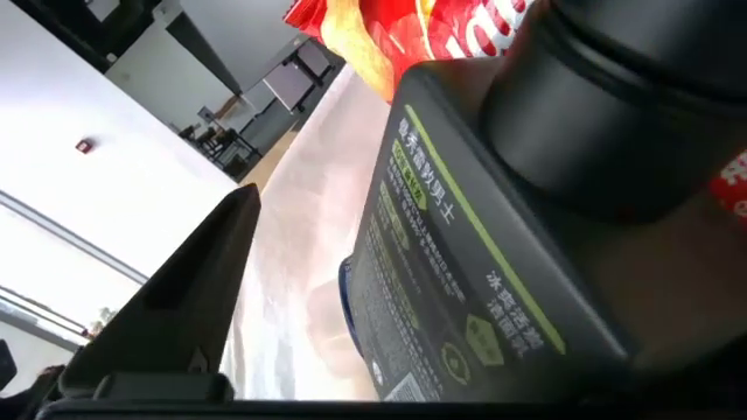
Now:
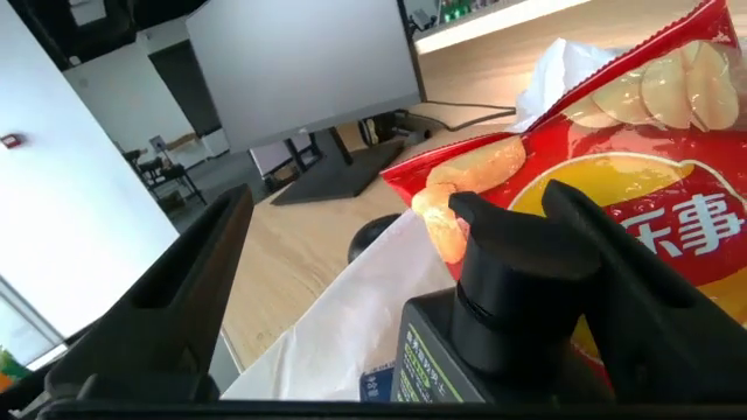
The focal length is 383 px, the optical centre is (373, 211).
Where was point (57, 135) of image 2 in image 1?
[118, 130]
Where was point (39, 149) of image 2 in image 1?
[109, 148]
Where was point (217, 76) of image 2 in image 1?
[202, 13]
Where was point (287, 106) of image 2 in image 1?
[275, 21]
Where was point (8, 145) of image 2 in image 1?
[83, 150]
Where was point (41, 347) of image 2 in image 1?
hidden
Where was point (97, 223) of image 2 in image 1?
[177, 200]
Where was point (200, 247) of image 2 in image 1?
on the gripper
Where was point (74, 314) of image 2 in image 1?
hidden
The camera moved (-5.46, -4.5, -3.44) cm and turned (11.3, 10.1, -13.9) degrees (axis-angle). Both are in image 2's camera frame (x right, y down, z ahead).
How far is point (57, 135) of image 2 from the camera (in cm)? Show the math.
Same point in image 1: (118, 130)
Lens distortion: small
Without the rotation = (118, 130) rotated by (-11.3, -10.1, 13.9) degrees = (43, 127)
Parallax in x = 43 - 57 = -14 px
Pixels from centre = 43 - 373 = -330 px
Depth = (focal length · move right - pixels from centre · move ahead) / parallax = (383 · (-5.46) - (-330) · (-3.44)) / (-14) = (-2091.18 - 1135.2) / (-14) = -3226.38 / (-14) = 230.5 cm
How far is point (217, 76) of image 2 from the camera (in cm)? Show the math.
Same point in image 1: (202, 13)
Lens distortion: small
Without the rotation = (202, 13) rotated by (-11.3, -10.1, 13.9) degrees = (180, 46)
Parallax in x = 180 - 217 = -37 px
Pixels from centre = 180 - 373 = -193 px
Depth = (focal length · move right - pixels from centre · move ahead) / parallax = (383 · (-5.46) - (-193) · (-3.44)) / (-37) = (-2091.18 - 663.92) / (-37) = -2755.1 / (-37) = 74.5 cm
